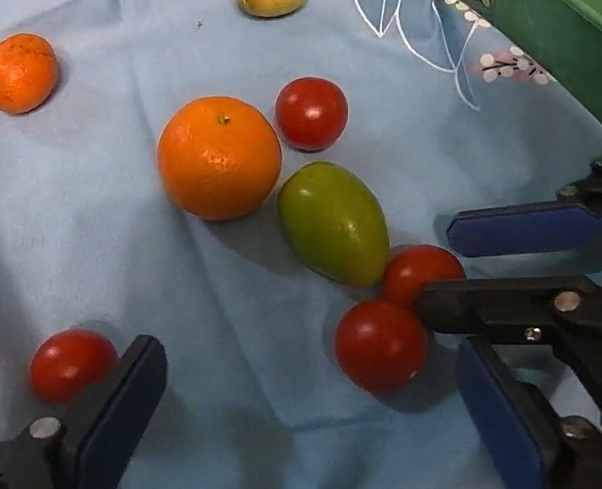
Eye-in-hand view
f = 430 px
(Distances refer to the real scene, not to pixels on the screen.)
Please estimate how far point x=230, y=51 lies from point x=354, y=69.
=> 0.068 meters
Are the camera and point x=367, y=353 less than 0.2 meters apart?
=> yes
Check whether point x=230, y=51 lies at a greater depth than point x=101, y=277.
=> yes
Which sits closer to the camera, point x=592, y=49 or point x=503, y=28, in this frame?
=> point x=592, y=49
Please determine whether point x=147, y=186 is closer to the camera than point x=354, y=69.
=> yes
